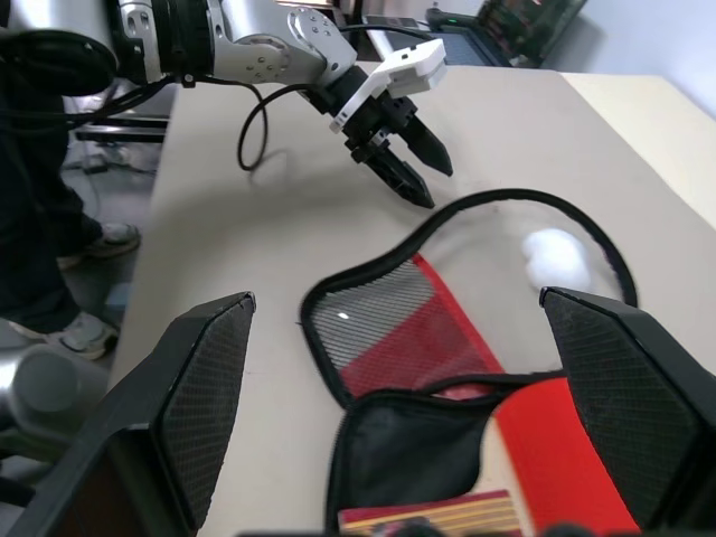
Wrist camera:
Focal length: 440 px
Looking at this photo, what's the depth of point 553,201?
~16.3 inches
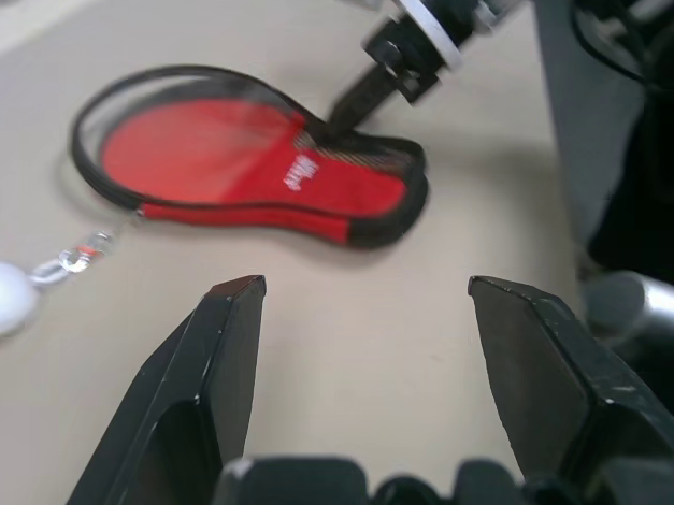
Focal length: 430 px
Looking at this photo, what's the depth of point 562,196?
~13.2 inches
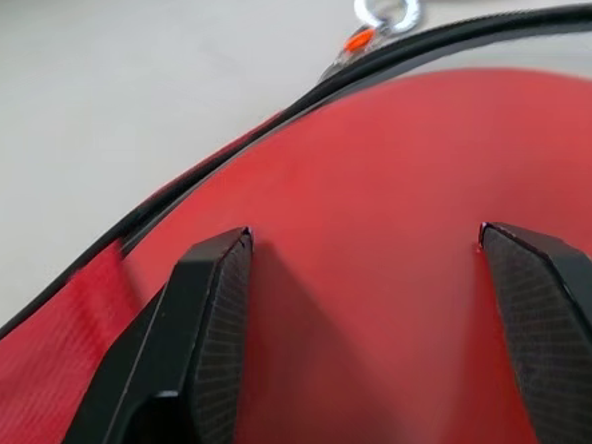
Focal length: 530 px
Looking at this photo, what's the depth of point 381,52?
~5.9 inches
